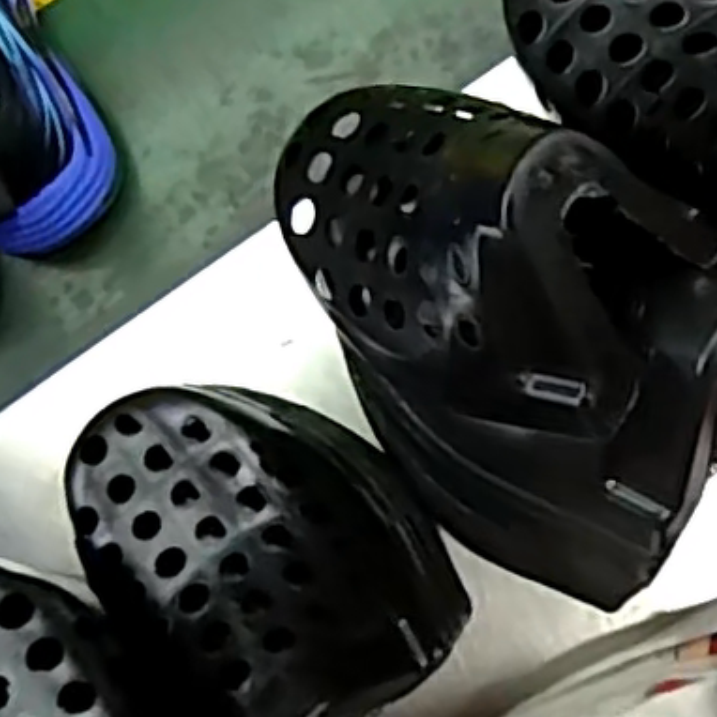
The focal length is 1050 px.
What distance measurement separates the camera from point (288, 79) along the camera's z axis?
465mm

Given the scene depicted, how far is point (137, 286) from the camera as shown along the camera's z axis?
46.7 cm

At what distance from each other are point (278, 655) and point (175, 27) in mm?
298

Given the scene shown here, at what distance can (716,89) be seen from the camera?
0.823ft

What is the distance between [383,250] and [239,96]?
22.0 cm

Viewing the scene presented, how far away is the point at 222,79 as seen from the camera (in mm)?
471

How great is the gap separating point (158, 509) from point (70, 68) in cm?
23.2

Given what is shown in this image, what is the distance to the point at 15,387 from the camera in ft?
1.523

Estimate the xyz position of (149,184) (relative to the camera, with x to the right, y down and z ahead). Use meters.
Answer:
(-0.092, -0.078, 0.469)

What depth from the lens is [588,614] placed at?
0.403m

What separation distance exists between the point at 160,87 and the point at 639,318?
303 mm

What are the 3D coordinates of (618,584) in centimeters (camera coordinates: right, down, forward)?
(9.3, 7.9, 38.0)

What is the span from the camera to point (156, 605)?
0.323 meters

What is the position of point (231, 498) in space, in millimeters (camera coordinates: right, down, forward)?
(-38, 41, 340)

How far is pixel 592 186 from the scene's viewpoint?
21.5cm

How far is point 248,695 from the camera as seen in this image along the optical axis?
11.87 inches
